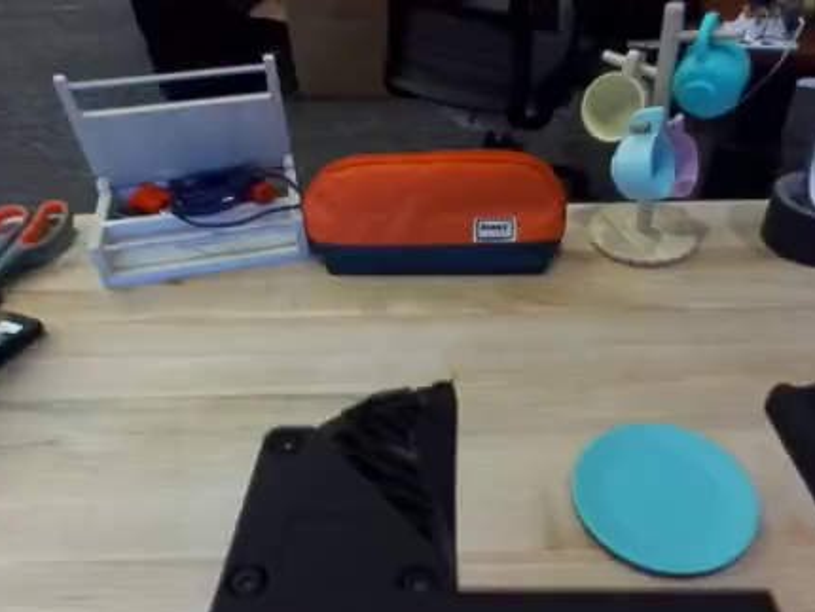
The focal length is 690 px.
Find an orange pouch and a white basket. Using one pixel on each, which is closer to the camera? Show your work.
Orange pouch: pixel (433, 205), depth ≈ 59.5 cm
White basket: pixel (181, 171), depth ≈ 68.3 cm
Comparison: 59.5 < 68.3
Answer: orange pouch
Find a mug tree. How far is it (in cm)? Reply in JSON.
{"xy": [664, 86], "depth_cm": 56.4}
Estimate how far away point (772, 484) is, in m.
0.451
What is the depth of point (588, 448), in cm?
46.7
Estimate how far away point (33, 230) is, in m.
0.654
